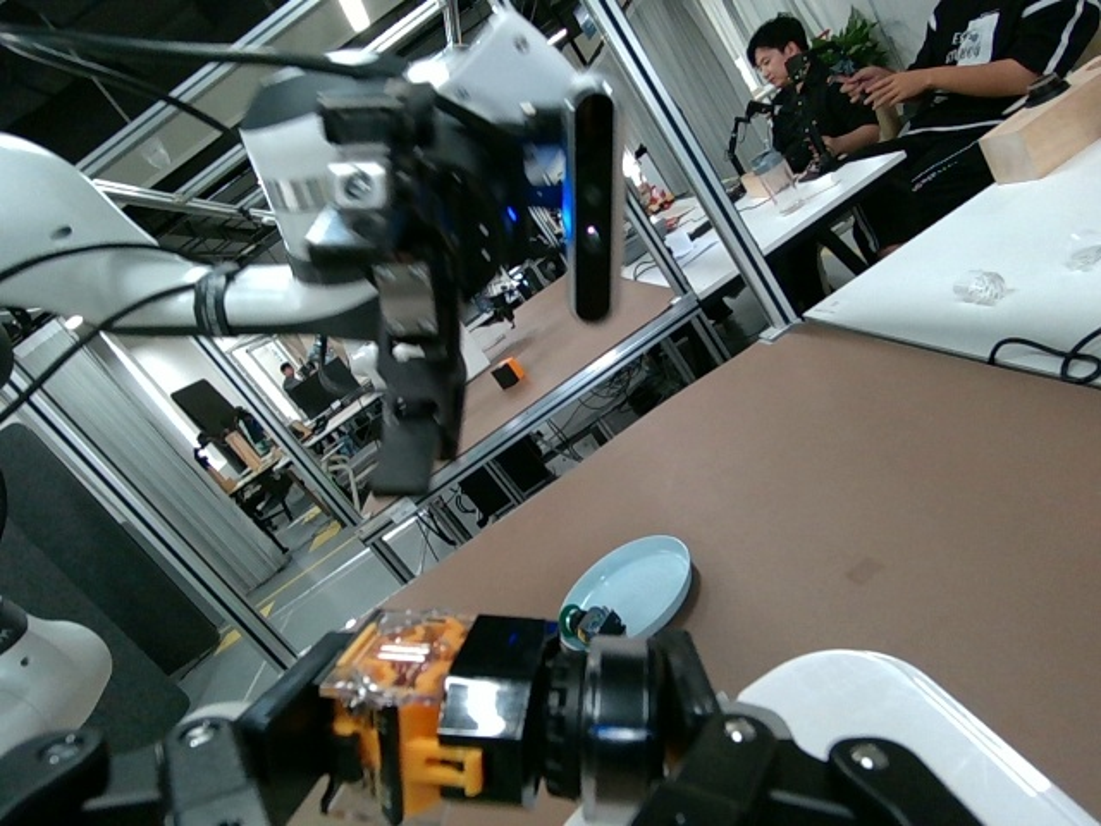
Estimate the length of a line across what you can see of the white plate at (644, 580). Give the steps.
True size: about 10.9 cm
Edges: (618, 614), (653, 535)
Size in pixels = sqrt((653 - 618)^2 + (614 - 535)^2) = 86 px
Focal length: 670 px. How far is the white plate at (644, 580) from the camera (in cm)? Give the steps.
Depth = focal length * true size / size in pixels = 670 * 10.9 / 86 = 84.9 cm
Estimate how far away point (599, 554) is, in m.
0.941
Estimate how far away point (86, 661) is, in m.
0.613
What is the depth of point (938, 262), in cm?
107.1
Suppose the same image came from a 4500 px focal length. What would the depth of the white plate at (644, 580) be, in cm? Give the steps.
Depth = focal length * true size / size in pixels = 4500 * 10.9 / 86 = 570.3 cm
